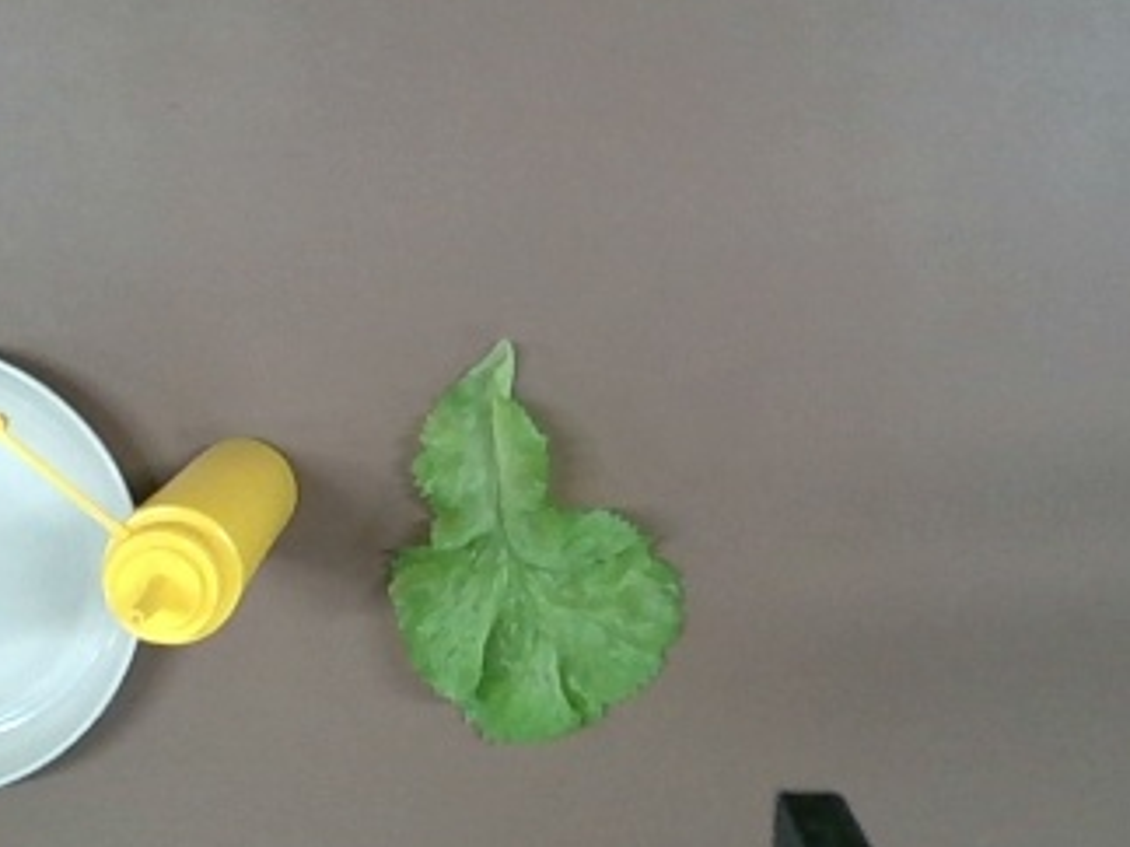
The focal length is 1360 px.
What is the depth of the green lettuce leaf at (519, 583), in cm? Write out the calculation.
Actual size ≈ 13.8 cm
Endpoints: (420, 448), (609, 705)
Size in the image = √((609 - 420)² + (705 - 448)²) = 319 px
Depth = focal length × actual size / size in the image = 1360 × 13.8 / 319 = 58.8 cm
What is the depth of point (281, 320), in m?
0.581
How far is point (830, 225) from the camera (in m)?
0.576
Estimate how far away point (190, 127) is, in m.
0.574
